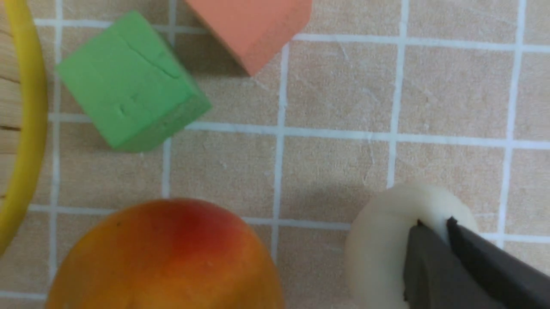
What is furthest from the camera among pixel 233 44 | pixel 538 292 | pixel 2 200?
pixel 2 200

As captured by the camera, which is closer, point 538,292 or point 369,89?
point 538,292

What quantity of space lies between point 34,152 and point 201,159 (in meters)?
0.070

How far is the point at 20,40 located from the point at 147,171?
72 mm

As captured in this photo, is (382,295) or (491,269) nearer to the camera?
(491,269)

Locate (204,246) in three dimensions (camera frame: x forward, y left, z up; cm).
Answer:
(11.3, 2.3, -2.5)

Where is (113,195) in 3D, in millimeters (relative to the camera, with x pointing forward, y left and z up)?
(172, 74, -15)

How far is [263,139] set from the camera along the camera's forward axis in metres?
0.170

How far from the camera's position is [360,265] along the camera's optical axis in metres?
0.130

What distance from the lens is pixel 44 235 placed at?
0.172 m

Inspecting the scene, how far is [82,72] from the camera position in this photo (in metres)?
0.132

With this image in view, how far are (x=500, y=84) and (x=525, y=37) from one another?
0.022m

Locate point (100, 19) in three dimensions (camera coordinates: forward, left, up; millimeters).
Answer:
(172, 80, 62)

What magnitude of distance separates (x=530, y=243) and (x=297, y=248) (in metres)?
0.100

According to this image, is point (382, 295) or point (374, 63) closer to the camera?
point (382, 295)

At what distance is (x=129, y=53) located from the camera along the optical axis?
131 millimetres

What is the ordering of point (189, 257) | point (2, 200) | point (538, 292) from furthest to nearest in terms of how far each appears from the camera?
1. point (2, 200)
2. point (189, 257)
3. point (538, 292)

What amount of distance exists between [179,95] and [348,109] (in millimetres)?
72

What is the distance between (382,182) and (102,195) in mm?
123

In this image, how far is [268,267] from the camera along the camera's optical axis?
5.45 inches

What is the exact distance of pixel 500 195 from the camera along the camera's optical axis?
0.168 metres

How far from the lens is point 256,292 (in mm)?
121

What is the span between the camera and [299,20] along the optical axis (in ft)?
0.489
